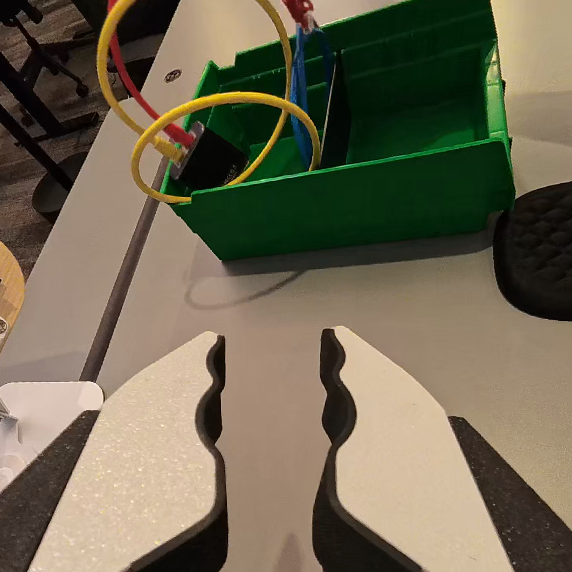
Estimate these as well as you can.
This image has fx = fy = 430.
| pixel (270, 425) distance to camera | 350 mm. |
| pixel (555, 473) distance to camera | 267 mm. |
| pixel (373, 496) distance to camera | 69 mm. |
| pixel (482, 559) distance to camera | 59 mm. |
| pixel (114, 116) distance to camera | 780 mm. |
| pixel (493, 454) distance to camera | 80 mm. |
